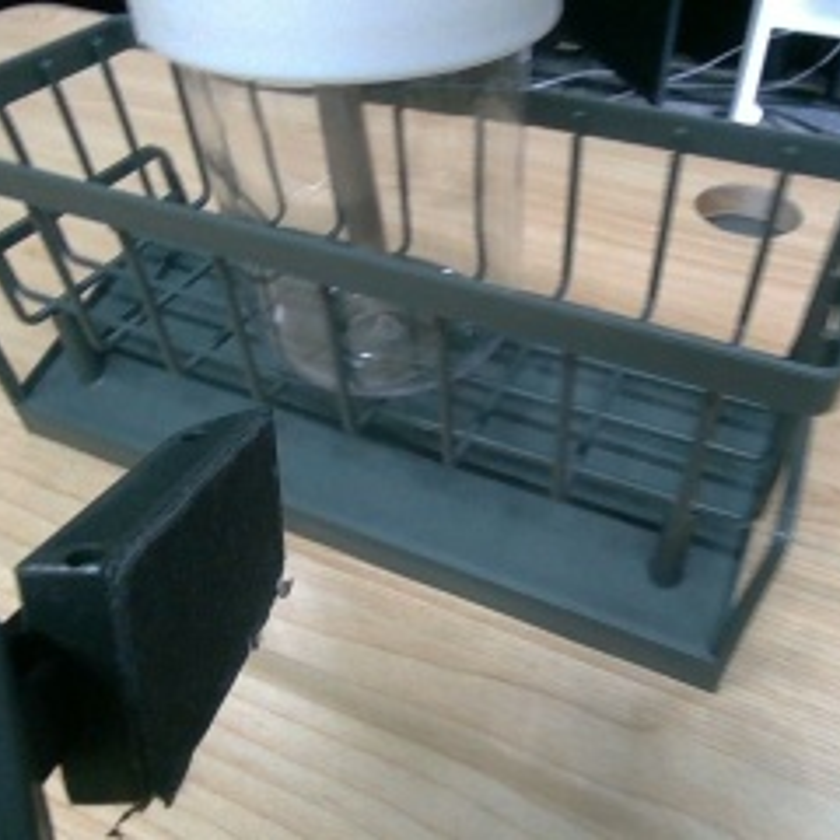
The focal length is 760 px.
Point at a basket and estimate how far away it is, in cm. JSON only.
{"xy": [694, 351], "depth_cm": 12.7}
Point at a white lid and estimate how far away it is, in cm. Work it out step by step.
Position in the image: (281, 43)
Edge pixels: (145, 42), (530, 42)
Apparent size = 530 − 145 = 385 px
True size ≈ 6.8 cm
Depth = focal length × true size ÷ apparent size = 760 × 6.8 ÷ 385 = 13.4 cm
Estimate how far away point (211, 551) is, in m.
0.076
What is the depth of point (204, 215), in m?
0.153
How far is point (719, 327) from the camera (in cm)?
29.5
